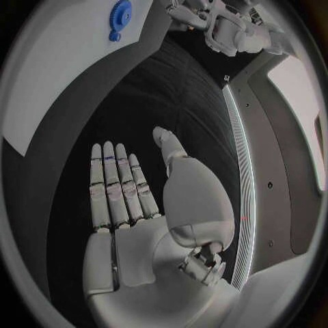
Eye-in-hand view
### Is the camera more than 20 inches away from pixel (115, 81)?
no

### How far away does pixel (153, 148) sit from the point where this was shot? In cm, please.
61 centimeters

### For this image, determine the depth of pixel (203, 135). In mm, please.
927 millimeters

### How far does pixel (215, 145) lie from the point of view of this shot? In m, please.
1.01 meters

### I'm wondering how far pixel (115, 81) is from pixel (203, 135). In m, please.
0.92 meters

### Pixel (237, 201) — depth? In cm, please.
104 centimeters

